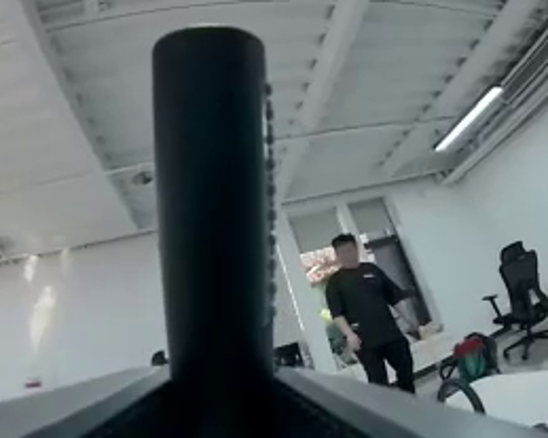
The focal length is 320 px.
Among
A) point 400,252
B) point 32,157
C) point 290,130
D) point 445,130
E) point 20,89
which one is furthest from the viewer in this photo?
point 400,252

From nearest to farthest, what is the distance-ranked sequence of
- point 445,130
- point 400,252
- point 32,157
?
point 32,157 < point 445,130 < point 400,252

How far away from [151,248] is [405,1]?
369.7 cm

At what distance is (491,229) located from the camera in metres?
4.247

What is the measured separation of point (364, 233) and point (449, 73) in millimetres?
2376

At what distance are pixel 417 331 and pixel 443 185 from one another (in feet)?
7.423

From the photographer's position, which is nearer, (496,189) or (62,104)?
(62,104)

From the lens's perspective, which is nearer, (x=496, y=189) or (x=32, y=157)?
(x=32, y=157)

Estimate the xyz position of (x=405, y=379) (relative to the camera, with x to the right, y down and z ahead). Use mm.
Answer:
(1136, 1357, 2496)

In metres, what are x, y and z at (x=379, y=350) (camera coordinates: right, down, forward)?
(0.887, 1.077, 2.505)

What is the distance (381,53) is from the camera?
245.1 centimetres

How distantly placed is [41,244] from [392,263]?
15.605 feet

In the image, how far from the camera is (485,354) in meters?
2.694

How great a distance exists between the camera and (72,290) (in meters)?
3.411

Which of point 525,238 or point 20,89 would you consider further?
point 525,238

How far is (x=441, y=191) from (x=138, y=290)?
459.0 centimetres

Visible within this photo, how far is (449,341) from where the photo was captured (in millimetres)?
3897

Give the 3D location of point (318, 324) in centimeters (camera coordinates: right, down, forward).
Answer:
(57.2, 132.3, 390.3)

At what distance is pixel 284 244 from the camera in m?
4.219

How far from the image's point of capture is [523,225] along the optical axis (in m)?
3.754

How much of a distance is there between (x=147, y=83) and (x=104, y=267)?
258.5 cm

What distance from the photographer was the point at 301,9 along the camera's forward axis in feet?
6.019

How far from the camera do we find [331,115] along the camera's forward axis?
3083mm
